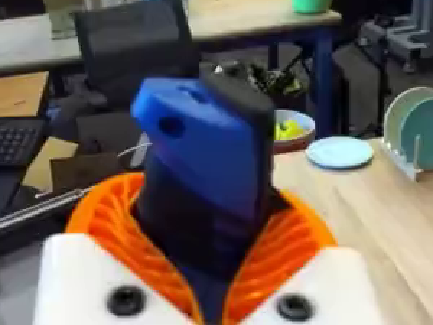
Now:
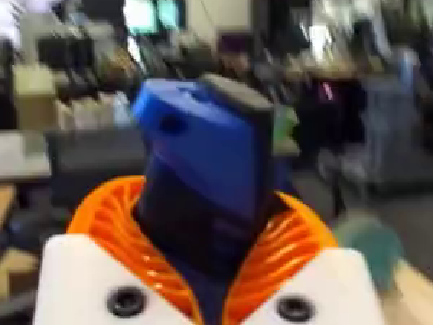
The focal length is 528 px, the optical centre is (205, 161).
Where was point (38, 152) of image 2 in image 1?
[67, 36]
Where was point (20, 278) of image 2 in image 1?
[61, 163]
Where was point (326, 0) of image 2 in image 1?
out of view
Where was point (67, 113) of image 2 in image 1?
out of view
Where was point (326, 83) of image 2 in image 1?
out of view
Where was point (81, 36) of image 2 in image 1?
out of view
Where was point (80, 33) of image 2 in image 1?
out of view
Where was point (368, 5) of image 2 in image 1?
out of view
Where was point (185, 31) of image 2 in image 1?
out of view
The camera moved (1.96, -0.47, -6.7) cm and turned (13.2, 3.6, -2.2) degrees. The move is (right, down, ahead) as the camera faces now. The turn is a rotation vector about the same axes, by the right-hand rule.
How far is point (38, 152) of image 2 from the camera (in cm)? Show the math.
In image 1: (67, 36)
Lens distortion: small
With the camera's turn undone = (67, 36) rotated by (-13.2, -3.6, 2.2) degrees = (38, 153)
Shift in y = 153 - 152 = 1 px, too small to triangulate
Depth by eye ≈ 259.2 cm
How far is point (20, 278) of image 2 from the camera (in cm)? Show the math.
In image 1: (61, 163)
Lens distortion: small
With the camera's turn undone = (61, 163) rotated by (-13.2, -3.6, 2.2) degrees = (18, 282)
Shift in y = 282 - 278 = 4 px, too small to triangulate
Depth by eye ≈ 107.9 cm
